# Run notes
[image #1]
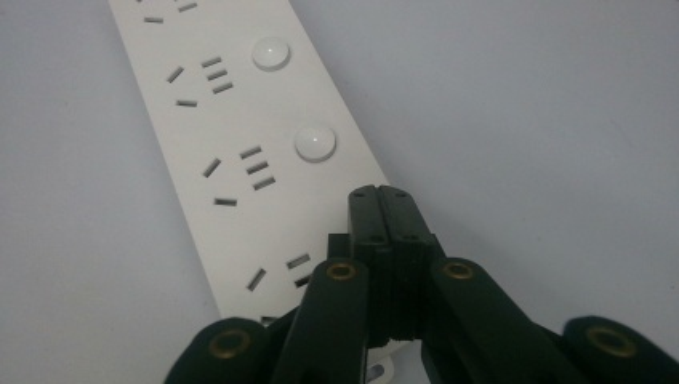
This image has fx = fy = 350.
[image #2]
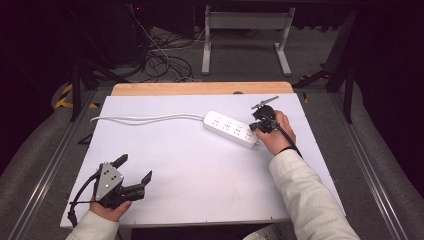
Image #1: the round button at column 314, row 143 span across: 1.4 centimeters
